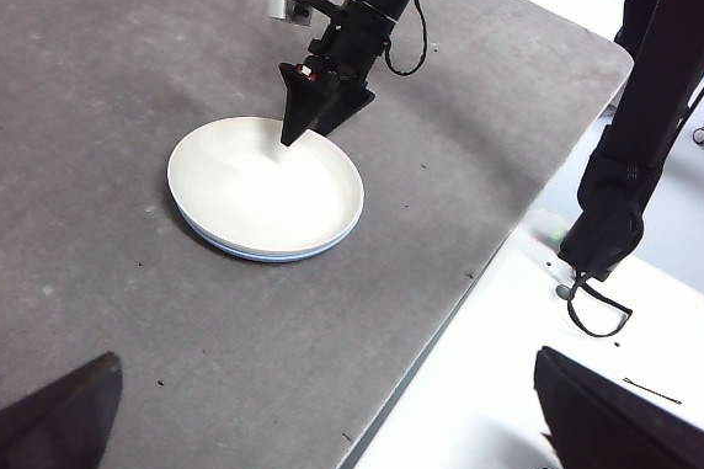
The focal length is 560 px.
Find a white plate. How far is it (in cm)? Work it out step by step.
Location: (265, 200)
Edge pixels: (169, 177), (363, 201)
Apparent span = sqrt((363 - 169)^2 + (201 - 177)^2) = 195 px
Actual span ≈ 20.1 cm
Distance = focal length * actual span / apparent span = 560 * 20.1 / 195 = 57.7 cm
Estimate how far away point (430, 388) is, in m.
0.497
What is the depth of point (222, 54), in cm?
75.4
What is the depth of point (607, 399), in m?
0.096
